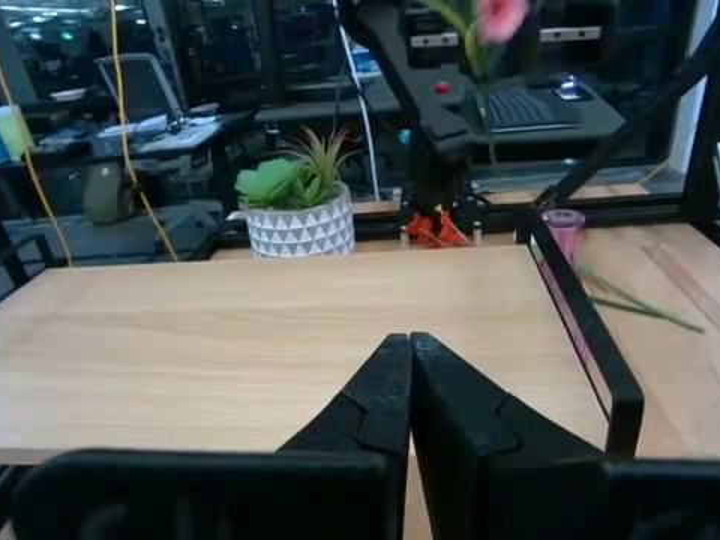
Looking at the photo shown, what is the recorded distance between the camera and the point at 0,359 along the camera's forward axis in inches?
11.71

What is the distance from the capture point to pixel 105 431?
0.769 feet

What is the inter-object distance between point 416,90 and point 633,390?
0.573 metres

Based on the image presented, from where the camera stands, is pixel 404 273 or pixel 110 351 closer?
pixel 110 351

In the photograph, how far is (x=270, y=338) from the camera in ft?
0.955

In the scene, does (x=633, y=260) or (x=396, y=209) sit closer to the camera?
(x=633, y=260)

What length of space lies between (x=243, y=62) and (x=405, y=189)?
282.2 cm

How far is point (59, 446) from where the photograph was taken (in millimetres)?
228

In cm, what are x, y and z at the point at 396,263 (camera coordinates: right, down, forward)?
(2.7, -0.5, 36.1)

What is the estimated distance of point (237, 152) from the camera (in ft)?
7.399

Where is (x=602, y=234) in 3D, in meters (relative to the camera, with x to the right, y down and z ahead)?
(0.350, -0.051, 0.708)

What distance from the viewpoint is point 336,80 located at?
3.838 ft

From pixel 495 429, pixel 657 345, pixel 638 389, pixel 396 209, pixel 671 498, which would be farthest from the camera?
pixel 396 209

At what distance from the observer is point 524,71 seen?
1.459 feet

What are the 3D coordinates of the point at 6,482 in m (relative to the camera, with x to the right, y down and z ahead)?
(-0.283, 0.170, 0.376)

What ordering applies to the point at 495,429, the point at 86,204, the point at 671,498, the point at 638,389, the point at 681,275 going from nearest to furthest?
the point at 671,498
the point at 495,429
the point at 638,389
the point at 681,275
the point at 86,204

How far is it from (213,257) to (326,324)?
509 mm

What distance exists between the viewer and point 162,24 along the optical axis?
3053mm

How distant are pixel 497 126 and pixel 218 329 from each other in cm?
85.2

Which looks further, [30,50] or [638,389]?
[30,50]

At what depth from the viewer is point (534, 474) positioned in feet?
0.150

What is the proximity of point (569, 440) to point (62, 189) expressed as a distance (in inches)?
156.62

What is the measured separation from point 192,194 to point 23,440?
3.097 metres
